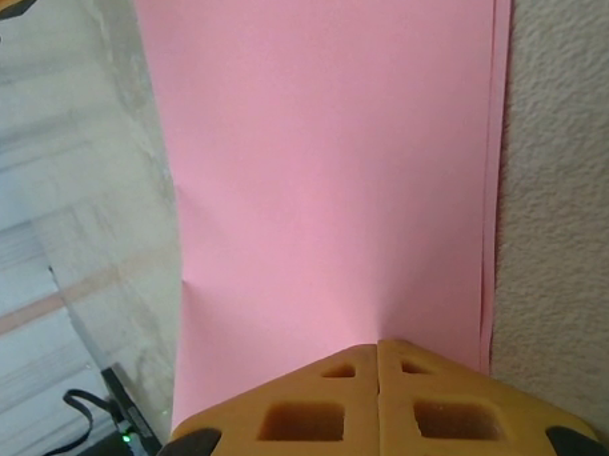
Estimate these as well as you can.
1. Does pointing the jaws straight at the pink sheet near (323, 3) require an upward or a downward shift in the gripper camera image? Answer in a sentence.
To face the pink sheet near (323, 3) head-on, the arm should shift in its camera frame up.
2. Compute the lateral displacement of the pink sheet near (323, 3) from the center of the fingertips. (in centimetres) Round it. Answer in a sentence.
The side offset from the fingertips to the pink sheet near (323, 3) works out to 1 centimetre left.
